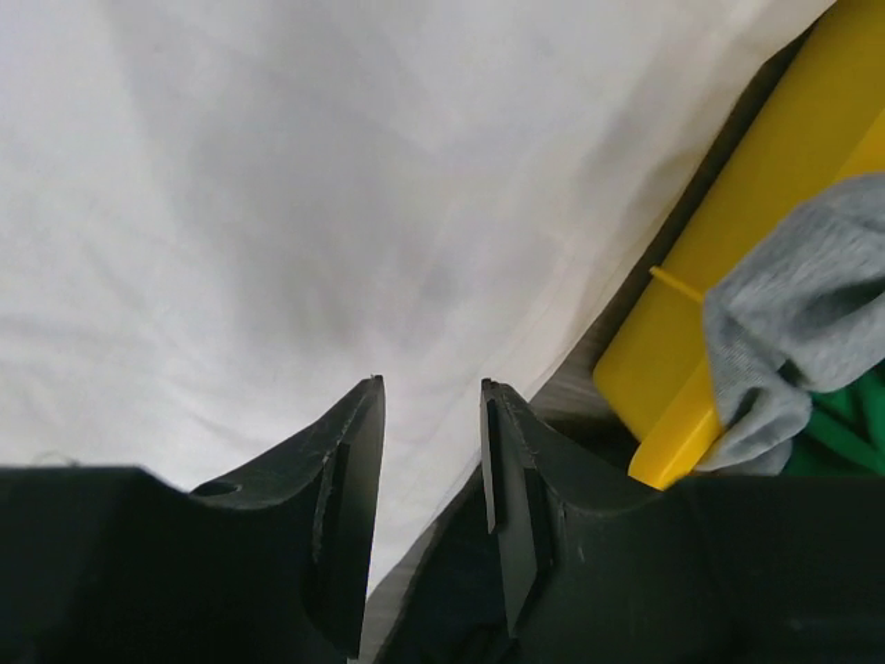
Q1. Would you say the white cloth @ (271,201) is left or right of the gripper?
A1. That's left.

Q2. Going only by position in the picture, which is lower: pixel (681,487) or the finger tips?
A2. Pixel (681,487) is lower in the picture.

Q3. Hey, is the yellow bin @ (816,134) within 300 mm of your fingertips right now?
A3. yep

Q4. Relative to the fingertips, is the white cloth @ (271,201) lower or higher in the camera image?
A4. In the camera image, the white cloth @ (271,201) appears higher than the fingertips.

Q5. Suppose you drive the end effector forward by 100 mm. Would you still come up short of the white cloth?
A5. nope

